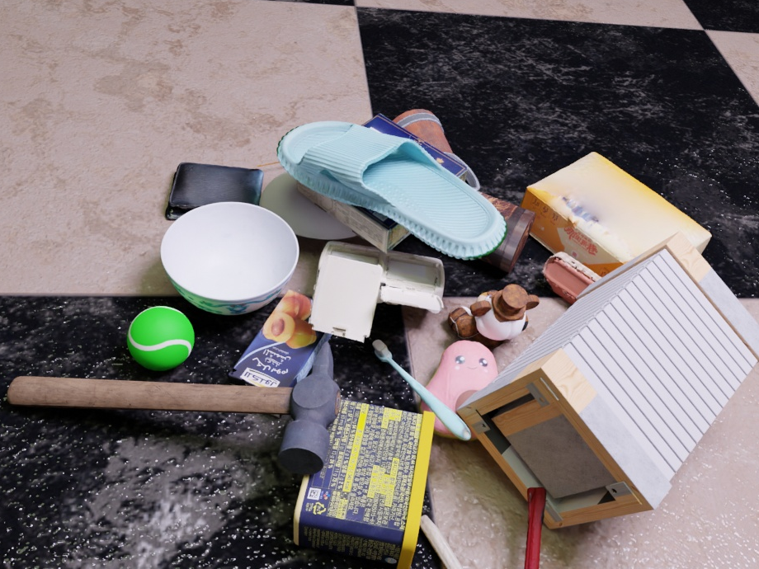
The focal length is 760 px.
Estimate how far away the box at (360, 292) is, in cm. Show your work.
Edges: (313, 293), (443, 293)
Actual size across the view ≈ 14.1 cm
Size in pixels = 443 − 313 = 130 px
Distance from the camera = focal length × actual size / size in pixels = 760 × 14.1 / 130 = 82.4 cm
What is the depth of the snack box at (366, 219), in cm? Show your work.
Edges: (296, 187), (474, 176)
Actual size across the view ≈ 20.9 cm
Size in pixels = √((474 − 296)² + (187 − 176)²) = 178 px
Distance from the camera = focal length × actual size / size in pixels = 760 × 20.9 / 178 = 89.2 cm
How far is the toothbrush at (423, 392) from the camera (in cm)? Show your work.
Edges: (373, 340), (469, 440)
Actual size across the view ≈ 13.7 cm
Size in pixels = √((469 − 373)² + (440 − 340)²) = 139 px
Distance from the camera = focal length × actual size / size in pixels = 760 × 13.7 / 139 = 74.9 cm
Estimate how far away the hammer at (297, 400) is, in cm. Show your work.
Edges: (8, 402), (334, 358)
Actual size across the view ≈ 30.5 cm
Size in pixels = √((334 − 8)² + (402 − 358)²) = 329 px
Distance from the camera = focal length × actual size / size in pixels = 760 × 30.5 / 329 = 70.5 cm
